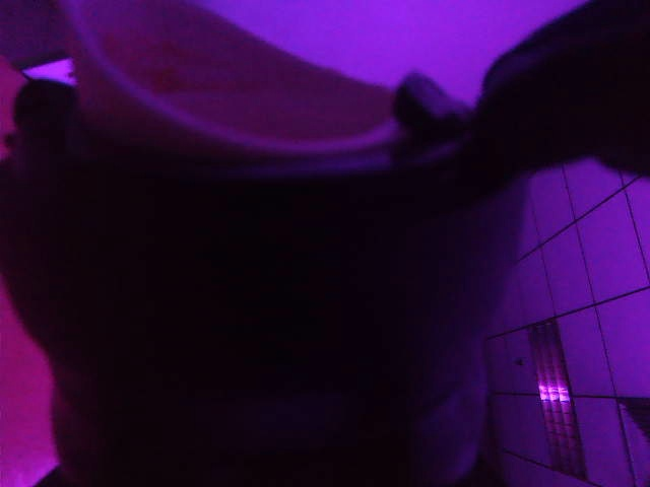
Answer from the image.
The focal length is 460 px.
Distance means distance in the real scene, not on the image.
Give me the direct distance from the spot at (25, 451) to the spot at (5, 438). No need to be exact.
In the real scene, the spot at (25, 451) and the spot at (5, 438) are separated by 3 centimetres, point to point.
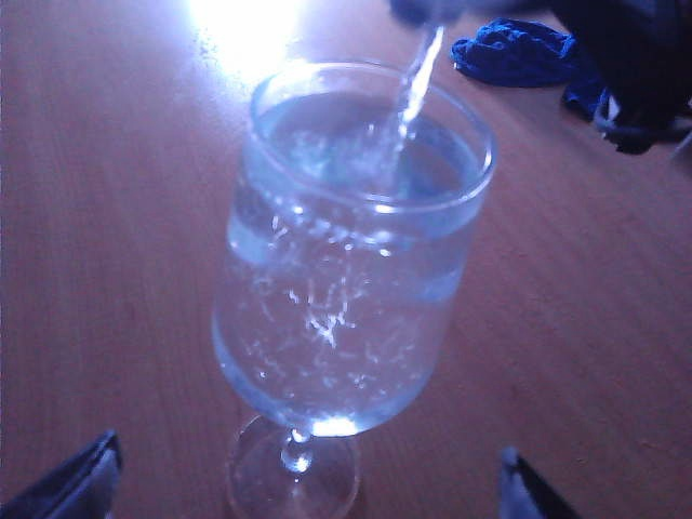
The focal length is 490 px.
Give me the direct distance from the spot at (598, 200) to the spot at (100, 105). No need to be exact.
In the real scene, the spot at (598, 200) and the spot at (100, 105) are separated by 48 centimetres, point to point.
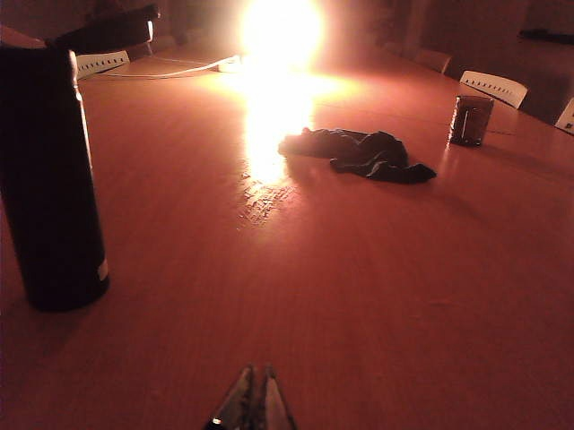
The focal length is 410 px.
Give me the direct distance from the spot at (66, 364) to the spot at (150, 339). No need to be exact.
In the real scene, the spot at (66, 364) and the spot at (150, 339) are separated by 6 centimetres, point to point.
